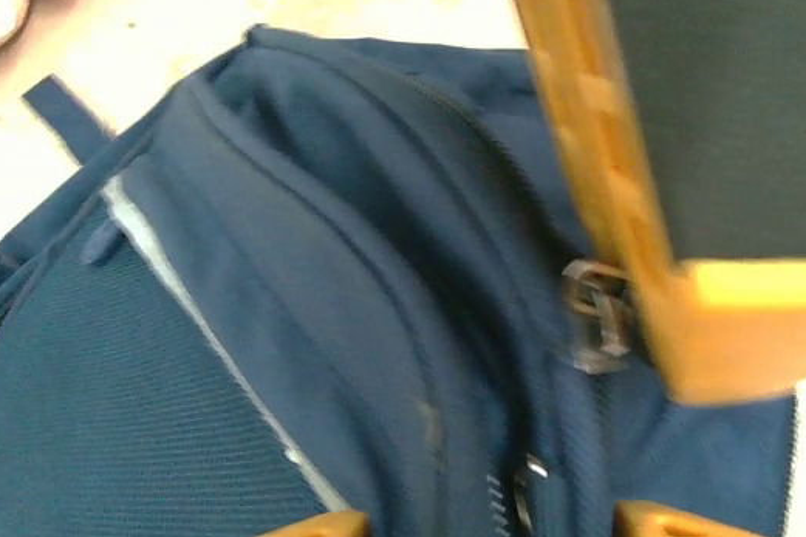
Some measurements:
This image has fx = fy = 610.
Right or left — which way should the gripper go to line up with the metal zipper slider at (596,287)?
(1) left (2) right
Answer:
2
Looking through the camera, how would the metal zipper slider at (596,287) have to move, left/right, up/down and forward/back, to end up at the navy fabric at (307,248)?
(1) left: 5.0cm, up: 0.8cm, forward: 2.7cm (2) right: 5.0cm, up: 0.8cm, forward: 2.7cm
Answer:
1
